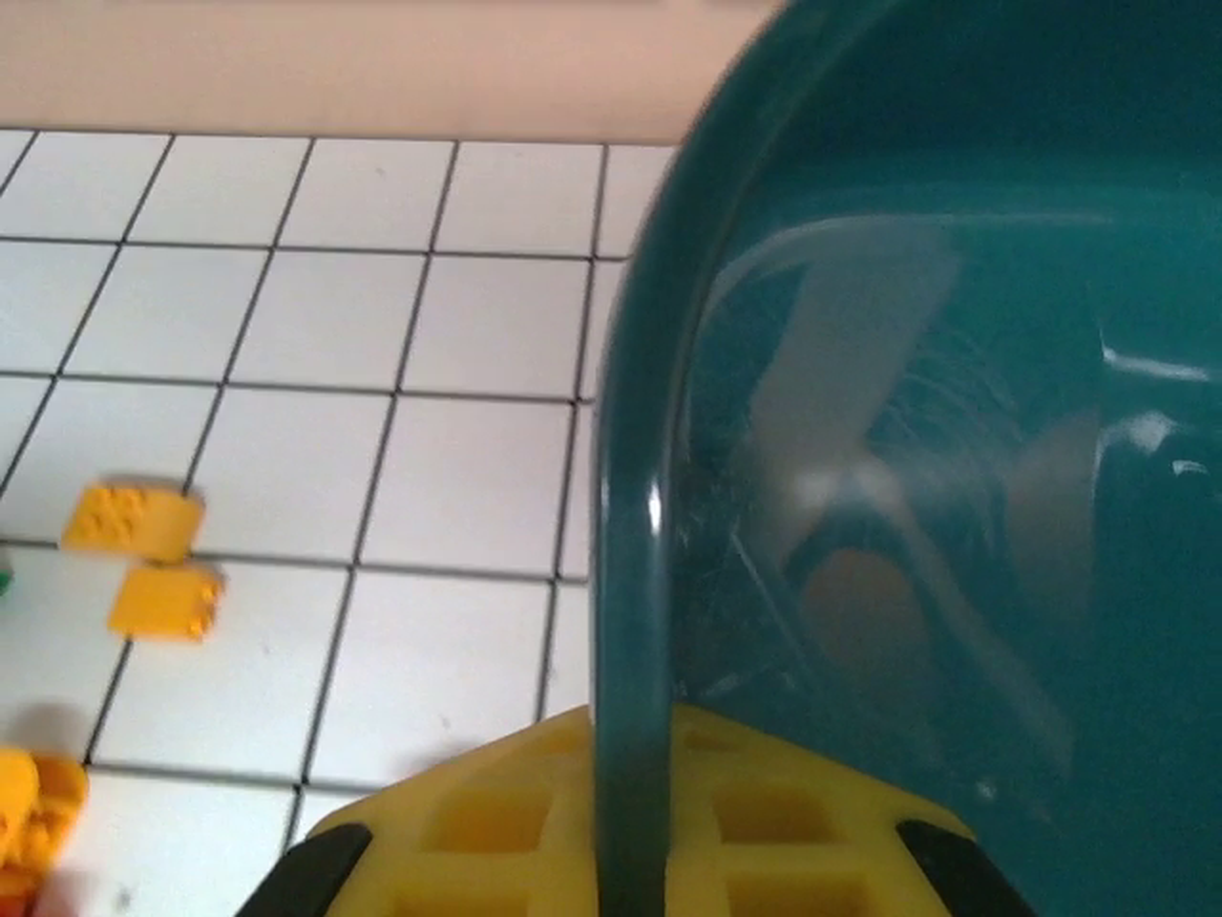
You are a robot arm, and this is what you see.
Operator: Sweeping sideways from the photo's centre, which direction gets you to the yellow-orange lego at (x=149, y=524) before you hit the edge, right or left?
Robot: left
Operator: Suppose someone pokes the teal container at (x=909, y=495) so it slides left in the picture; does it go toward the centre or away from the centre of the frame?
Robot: toward the centre
